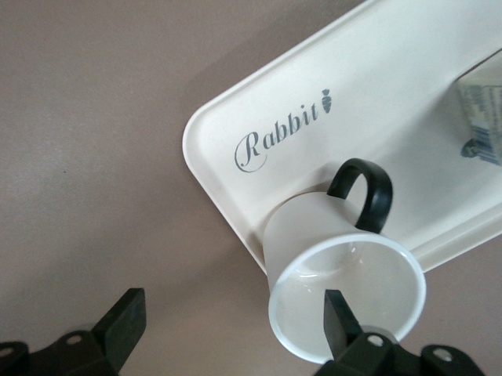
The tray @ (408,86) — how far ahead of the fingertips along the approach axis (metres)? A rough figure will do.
Roughly 0.07 metres ahead of the tips.
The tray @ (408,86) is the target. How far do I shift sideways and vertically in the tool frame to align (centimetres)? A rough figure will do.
Shift 12 centimetres right and 13 centimetres up.
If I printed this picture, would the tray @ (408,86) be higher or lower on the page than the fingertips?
The tray @ (408,86) is higher in the picture.
